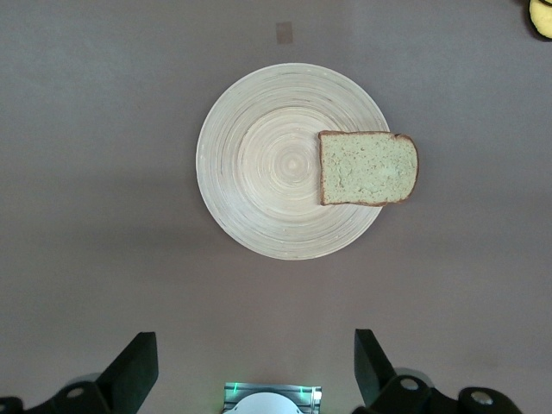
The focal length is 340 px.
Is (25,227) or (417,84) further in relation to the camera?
(25,227)

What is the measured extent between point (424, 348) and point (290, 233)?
351 millimetres

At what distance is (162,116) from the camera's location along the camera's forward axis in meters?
0.53

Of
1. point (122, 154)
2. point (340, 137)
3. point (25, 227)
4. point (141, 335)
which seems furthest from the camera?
point (25, 227)

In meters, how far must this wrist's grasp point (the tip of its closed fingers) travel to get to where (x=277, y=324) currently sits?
0.49

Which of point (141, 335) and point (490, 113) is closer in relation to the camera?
point (141, 335)

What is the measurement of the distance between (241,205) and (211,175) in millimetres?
68

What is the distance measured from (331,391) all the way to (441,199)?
1.406ft

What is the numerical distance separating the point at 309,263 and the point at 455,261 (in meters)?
0.26

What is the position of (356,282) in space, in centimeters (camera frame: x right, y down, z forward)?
(14.0, 12.9, 60.1)

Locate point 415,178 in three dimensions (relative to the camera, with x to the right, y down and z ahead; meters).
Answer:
(0.196, -0.046, 0.477)

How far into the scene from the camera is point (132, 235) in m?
0.58

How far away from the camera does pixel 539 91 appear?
50.7cm

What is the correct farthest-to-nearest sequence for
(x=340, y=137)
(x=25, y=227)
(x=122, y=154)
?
1. (x=25, y=227)
2. (x=122, y=154)
3. (x=340, y=137)

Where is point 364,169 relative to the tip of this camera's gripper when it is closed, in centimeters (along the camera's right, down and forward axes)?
(13.8, -12.4, 33.4)

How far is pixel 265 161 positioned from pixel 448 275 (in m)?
0.38

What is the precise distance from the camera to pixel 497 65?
19.61 inches

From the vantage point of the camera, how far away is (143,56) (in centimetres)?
50.4

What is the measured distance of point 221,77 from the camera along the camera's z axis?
0.51 metres

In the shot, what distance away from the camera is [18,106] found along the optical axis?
0.53 m

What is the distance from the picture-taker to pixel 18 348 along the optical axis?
64.9 cm

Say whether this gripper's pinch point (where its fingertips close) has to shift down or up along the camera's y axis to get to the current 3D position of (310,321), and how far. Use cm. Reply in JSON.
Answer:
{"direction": "down", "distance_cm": 14.4}

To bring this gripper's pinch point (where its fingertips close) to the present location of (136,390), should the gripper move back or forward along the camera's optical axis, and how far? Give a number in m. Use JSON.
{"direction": "back", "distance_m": 0.035}

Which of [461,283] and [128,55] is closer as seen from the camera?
[128,55]

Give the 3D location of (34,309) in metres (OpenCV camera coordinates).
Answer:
(-0.461, 0.186, 0.626)

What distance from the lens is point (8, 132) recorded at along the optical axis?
53.8cm

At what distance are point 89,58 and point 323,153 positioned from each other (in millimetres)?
386
